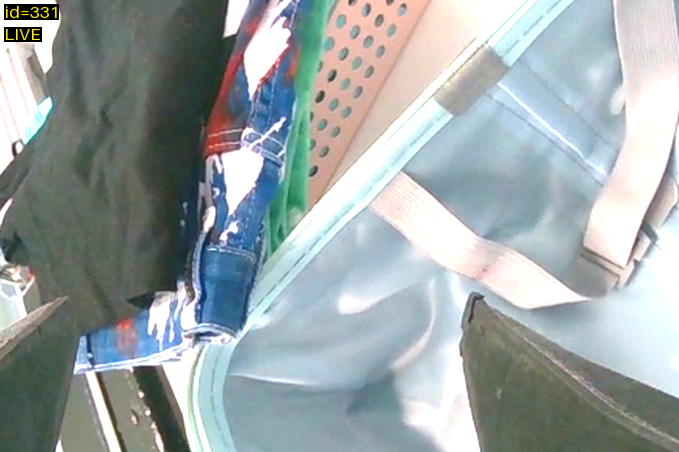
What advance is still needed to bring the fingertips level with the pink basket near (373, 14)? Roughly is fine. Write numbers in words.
Two hundred ninety millimetres.

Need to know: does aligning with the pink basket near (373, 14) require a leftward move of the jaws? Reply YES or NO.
NO.

